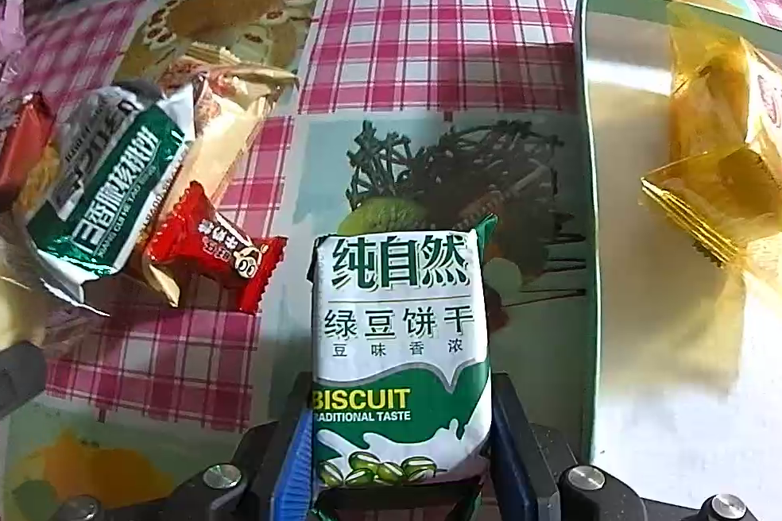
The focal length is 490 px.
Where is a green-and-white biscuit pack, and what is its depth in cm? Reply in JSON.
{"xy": [401, 349], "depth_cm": 10.6}
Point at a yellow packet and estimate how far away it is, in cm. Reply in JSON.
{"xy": [731, 166], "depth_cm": 11.7}
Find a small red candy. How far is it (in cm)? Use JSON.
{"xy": [214, 253], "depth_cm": 14.9}
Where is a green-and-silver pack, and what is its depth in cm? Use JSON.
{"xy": [111, 198], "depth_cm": 12.5}
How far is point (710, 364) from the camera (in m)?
0.134
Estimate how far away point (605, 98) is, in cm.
17.9
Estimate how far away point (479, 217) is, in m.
0.166
